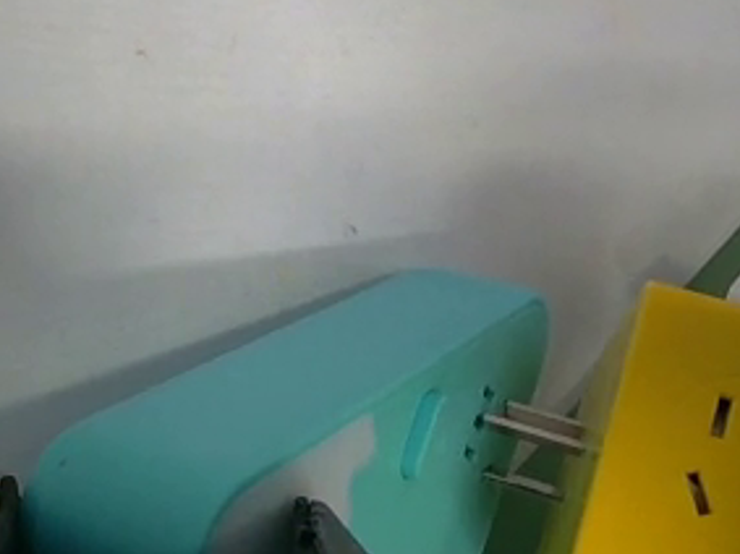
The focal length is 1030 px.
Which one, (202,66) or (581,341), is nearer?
(202,66)

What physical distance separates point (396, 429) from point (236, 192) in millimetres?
62

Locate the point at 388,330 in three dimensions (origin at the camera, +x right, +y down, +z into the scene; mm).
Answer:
(3, 11, 200)

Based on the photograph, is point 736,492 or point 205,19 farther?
point 205,19

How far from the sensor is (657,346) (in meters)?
0.19

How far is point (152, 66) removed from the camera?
19.2 cm

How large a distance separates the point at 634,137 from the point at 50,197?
19.2 cm

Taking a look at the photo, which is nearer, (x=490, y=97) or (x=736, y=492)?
(x=736, y=492)

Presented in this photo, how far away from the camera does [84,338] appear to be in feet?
0.60

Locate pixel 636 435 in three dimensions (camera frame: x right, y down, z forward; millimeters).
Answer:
(45, 28, 183)

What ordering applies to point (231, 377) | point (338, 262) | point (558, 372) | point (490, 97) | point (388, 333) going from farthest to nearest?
point (558, 372), point (490, 97), point (338, 262), point (388, 333), point (231, 377)

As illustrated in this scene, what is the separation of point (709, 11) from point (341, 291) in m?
0.18

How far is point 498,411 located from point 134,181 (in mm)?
88

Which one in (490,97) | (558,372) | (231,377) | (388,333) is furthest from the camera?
(558,372)

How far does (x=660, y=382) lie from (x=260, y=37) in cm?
10.1

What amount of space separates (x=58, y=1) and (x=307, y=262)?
0.248 feet

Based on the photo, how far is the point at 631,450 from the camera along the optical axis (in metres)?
0.18

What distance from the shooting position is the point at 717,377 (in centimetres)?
18.6

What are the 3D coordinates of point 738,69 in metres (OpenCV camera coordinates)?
(0.116, -0.065, 0.360)

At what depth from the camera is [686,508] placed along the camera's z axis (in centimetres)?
17.8

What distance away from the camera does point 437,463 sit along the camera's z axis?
19.3 cm

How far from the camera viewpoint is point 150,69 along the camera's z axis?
192 mm

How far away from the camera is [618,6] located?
30.7cm
